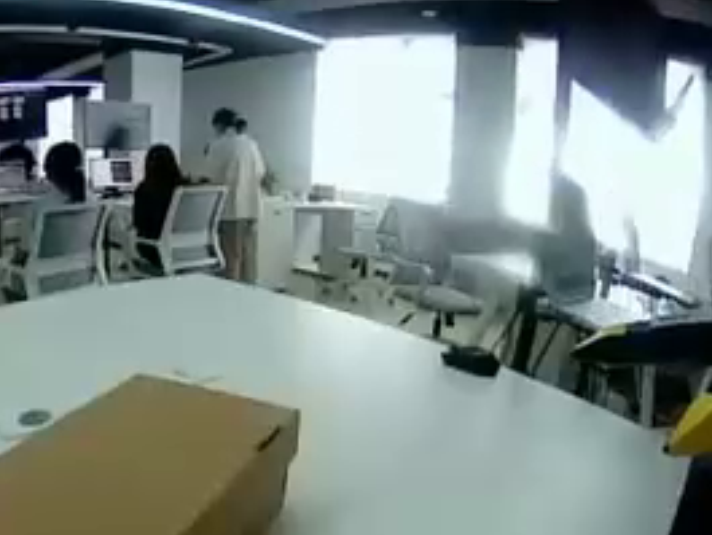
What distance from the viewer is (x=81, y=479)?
0.960 feet

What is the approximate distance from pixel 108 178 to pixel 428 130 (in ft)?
8.89

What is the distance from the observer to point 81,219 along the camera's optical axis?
2509 mm

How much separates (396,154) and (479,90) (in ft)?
3.23

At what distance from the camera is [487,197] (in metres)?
4.67

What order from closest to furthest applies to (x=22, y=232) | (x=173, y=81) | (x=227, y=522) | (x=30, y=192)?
(x=227, y=522) < (x=22, y=232) < (x=30, y=192) < (x=173, y=81)

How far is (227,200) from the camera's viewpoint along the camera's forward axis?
356.0 centimetres

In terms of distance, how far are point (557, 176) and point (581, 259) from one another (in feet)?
0.61

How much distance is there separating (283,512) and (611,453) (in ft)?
1.55

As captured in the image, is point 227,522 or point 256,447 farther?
point 256,447

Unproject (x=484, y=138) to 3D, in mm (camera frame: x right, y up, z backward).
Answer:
(1115, 1144, -4701)

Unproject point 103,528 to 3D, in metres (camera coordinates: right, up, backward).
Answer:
(-0.132, -0.134, -0.252)

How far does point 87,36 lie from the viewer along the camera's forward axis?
5116 mm

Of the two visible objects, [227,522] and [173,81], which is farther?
[173,81]

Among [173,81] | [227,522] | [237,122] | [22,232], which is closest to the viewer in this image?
[227,522]

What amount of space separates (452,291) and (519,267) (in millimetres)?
655

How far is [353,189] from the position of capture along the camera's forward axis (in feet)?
17.42

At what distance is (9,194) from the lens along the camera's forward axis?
2842 millimetres

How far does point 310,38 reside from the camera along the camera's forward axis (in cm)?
537.3

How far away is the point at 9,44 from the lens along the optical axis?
496.8 cm

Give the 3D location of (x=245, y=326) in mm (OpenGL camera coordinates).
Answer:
(-190, -102, -967)

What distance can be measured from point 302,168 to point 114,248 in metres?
2.60

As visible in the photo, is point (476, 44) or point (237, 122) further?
point (476, 44)
